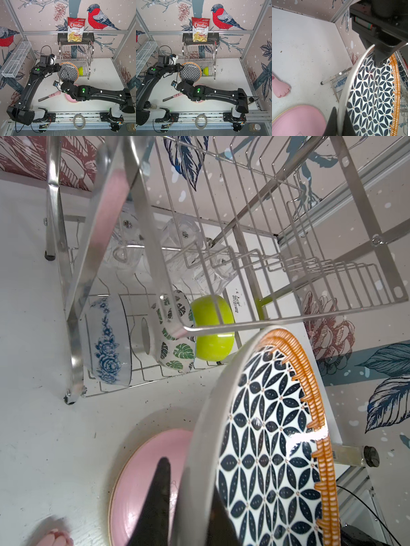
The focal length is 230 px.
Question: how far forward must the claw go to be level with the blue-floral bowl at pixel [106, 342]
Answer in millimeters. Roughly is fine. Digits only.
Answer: 168

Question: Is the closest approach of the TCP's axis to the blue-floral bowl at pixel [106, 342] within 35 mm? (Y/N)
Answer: N

